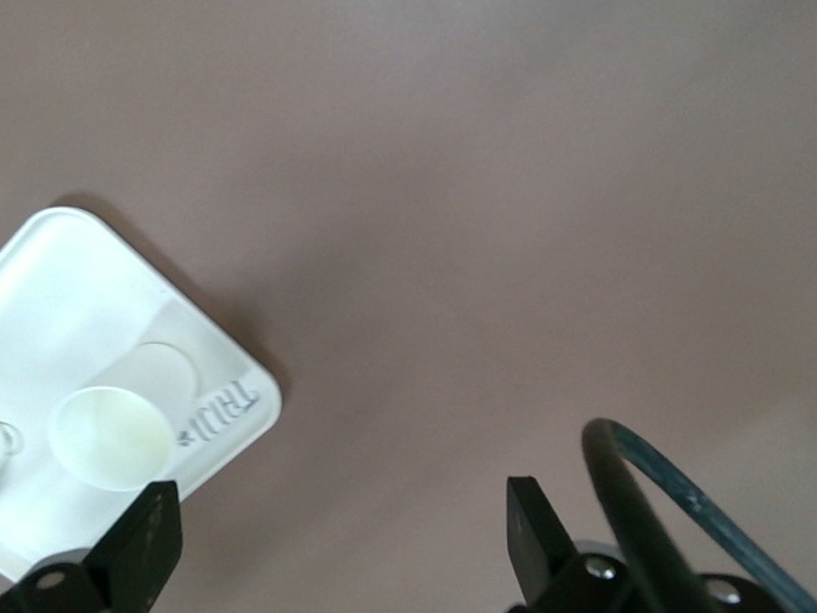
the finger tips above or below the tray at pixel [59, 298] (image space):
below
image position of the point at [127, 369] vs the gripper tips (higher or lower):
higher
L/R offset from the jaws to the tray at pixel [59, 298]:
left 0.22m
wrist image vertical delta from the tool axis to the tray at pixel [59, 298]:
up 0.02m
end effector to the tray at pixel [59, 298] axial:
0.24m
